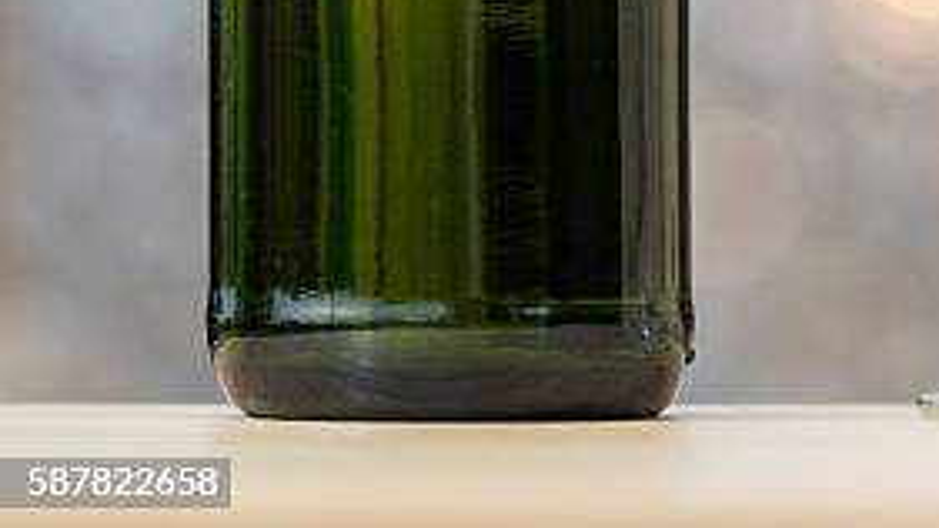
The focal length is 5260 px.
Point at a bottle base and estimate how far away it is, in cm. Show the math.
Pixel: (449, 372)
Edges: (215, 372), (680, 372)
Apparent size = 680 - 215 = 465 px
Physical size ~ 5.6 cm
Distance = focal length * physical size / apparent size = 5260 * 5.6 / 465 = 63.3 cm
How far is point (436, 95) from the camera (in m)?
0.64
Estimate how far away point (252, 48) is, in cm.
64.3
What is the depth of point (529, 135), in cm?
63.4
